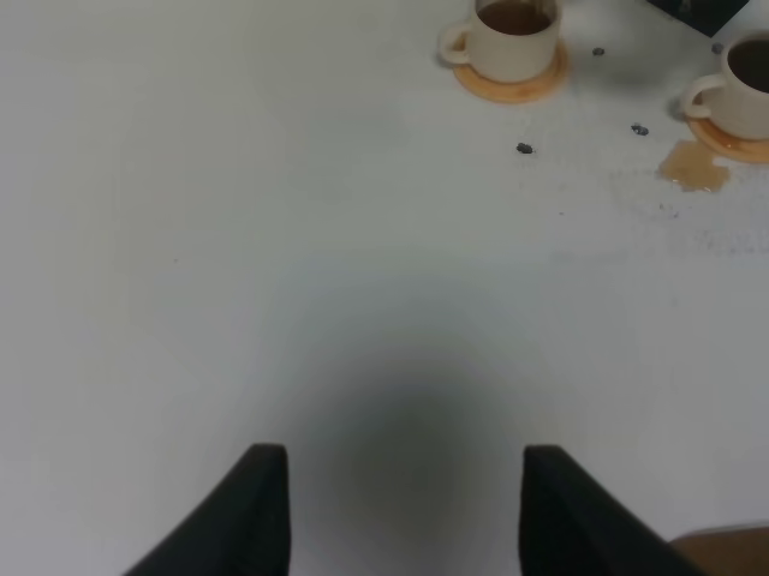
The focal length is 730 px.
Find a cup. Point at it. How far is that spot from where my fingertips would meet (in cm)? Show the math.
Where the fingertips would meet: at (411, 469), depth ≈ 12.4 cm
Cup: at (508, 59), depth ≈ 43.9 cm
Forward = object depth - fingertip depth = 43.9 - 12.4 = 31.5 cm
Right of the fingertips ≈ 6.7 cm
Down from the fingertips ≈ -17.0 cm
Total distance = √(forward² + right² + down²) = √(31.5² + 6.7² + (-17.0)²) = 36.4 cm
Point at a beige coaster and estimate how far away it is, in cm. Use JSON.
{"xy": [530, 90], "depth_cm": 45.7}
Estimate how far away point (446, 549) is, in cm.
32.2
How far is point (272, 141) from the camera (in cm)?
44.1
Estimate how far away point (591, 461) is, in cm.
34.1
